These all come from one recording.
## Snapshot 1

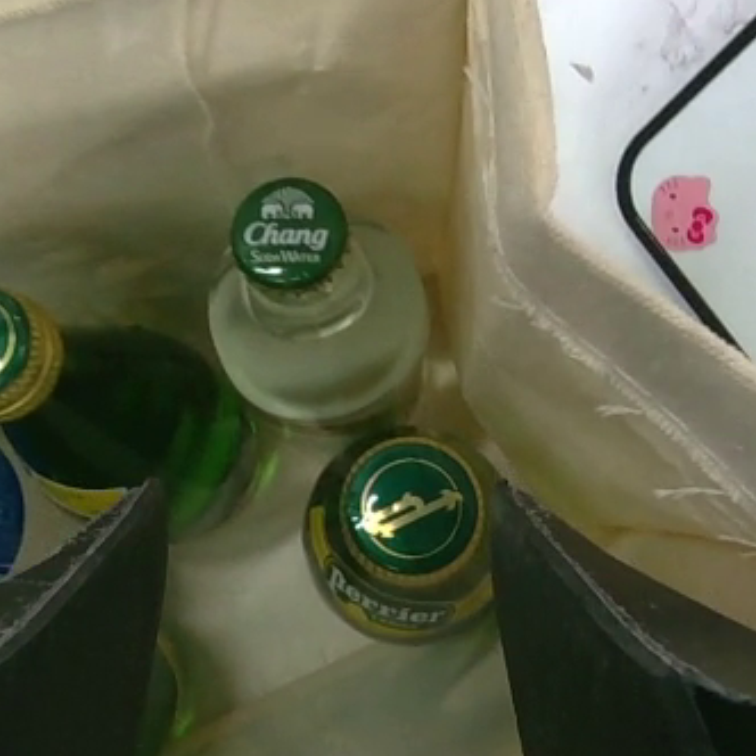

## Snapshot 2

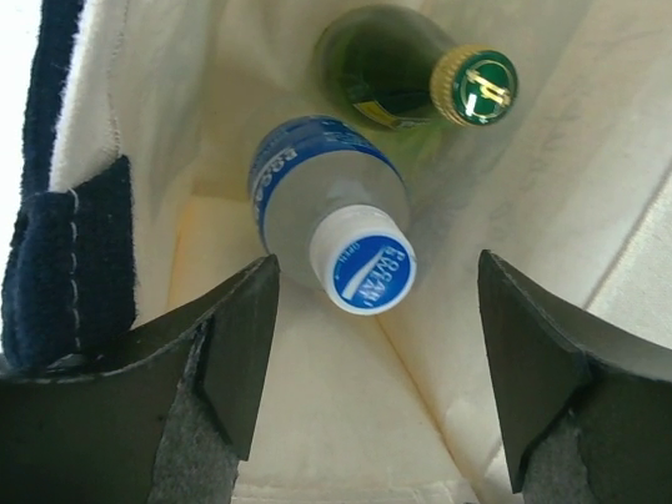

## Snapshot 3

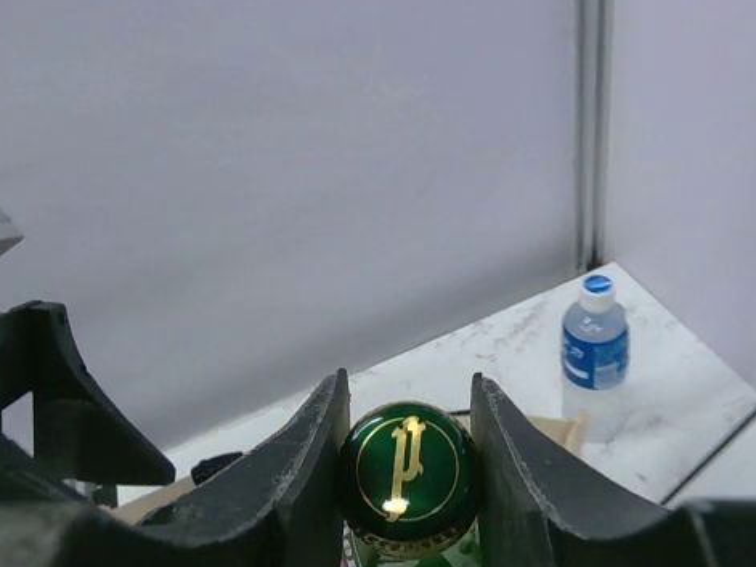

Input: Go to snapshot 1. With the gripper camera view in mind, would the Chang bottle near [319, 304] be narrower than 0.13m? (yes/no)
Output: yes
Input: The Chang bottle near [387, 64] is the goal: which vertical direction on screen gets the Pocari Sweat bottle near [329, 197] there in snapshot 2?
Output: up
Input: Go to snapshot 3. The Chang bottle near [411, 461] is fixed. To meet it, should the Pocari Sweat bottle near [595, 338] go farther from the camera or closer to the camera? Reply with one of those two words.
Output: closer
